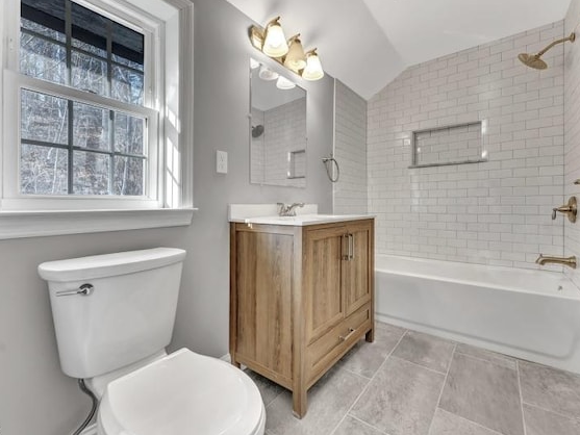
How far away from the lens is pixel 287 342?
4.47ft

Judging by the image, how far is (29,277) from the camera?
91cm

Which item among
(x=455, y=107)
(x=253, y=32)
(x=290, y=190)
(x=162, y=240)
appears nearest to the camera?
(x=162, y=240)

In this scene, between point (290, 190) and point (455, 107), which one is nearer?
point (290, 190)

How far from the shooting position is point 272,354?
56.2 inches

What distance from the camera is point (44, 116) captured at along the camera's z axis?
101 centimetres

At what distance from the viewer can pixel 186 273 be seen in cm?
137

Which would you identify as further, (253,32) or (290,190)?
(290,190)

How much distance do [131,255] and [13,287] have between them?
36 centimetres

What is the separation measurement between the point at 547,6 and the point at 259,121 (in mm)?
2376

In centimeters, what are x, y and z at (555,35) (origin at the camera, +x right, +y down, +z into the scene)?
(212, -145, 233)

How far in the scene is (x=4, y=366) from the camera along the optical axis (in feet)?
2.85

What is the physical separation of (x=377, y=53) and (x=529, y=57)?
113 centimetres

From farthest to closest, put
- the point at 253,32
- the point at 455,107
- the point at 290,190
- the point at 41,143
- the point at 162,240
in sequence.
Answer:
the point at 455,107
the point at 290,190
the point at 253,32
the point at 162,240
the point at 41,143

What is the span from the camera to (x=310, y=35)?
2.02 m

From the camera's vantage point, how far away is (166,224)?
1.28 meters

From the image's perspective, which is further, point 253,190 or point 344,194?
point 344,194

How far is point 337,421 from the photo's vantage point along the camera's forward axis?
1291 millimetres

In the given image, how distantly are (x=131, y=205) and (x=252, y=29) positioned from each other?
4.17 ft

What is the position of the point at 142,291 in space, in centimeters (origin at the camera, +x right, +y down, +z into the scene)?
(-54, 27, 100)

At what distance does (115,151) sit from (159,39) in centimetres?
63

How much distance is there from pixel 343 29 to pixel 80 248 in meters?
2.29

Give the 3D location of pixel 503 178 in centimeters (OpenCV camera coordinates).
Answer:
(186, -34, 253)
